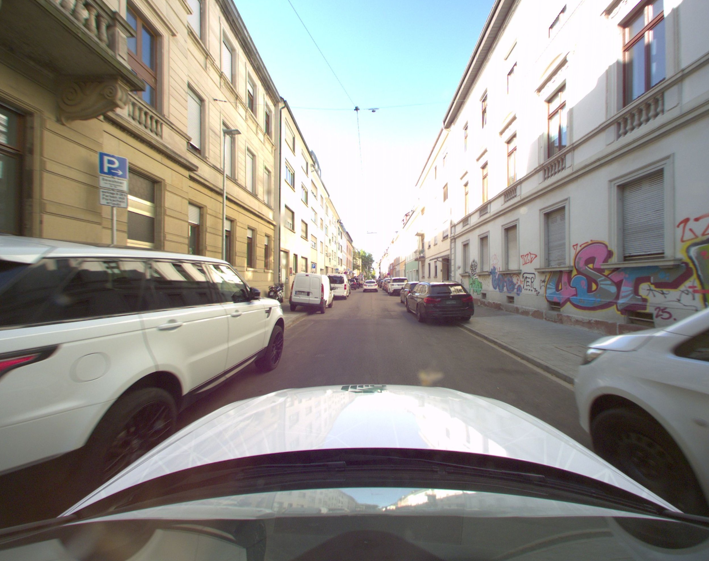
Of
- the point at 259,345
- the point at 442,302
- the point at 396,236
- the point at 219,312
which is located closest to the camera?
the point at 219,312

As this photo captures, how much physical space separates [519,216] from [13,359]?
1277 centimetres

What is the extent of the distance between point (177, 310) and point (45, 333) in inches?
36.3

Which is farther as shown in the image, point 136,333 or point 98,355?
point 136,333

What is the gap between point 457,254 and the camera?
61.9ft

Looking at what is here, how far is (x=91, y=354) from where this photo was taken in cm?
172

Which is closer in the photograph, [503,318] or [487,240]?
[503,318]

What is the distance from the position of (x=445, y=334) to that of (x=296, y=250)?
15.8m

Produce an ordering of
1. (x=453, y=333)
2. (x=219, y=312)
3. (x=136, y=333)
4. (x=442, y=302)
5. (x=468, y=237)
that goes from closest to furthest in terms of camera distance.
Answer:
(x=136, y=333) < (x=219, y=312) < (x=453, y=333) < (x=442, y=302) < (x=468, y=237)

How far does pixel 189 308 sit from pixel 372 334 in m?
5.52

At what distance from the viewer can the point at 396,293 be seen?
26.4m

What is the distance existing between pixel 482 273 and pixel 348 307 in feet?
23.8

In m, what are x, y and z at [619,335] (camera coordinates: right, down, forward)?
(1.98, 0.41, 2.03)

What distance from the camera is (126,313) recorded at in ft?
6.41

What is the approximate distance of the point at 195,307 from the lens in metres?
2.74

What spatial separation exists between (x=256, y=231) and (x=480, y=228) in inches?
472

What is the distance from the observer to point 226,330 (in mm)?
3142

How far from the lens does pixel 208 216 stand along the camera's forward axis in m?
10.5

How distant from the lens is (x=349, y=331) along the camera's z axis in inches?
322

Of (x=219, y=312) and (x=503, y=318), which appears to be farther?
(x=503, y=318)

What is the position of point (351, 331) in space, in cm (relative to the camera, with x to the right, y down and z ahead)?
(-6, 148, 817)

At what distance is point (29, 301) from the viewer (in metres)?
1.52

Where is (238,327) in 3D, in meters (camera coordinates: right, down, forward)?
(-1.44, 0.58, 3.46)
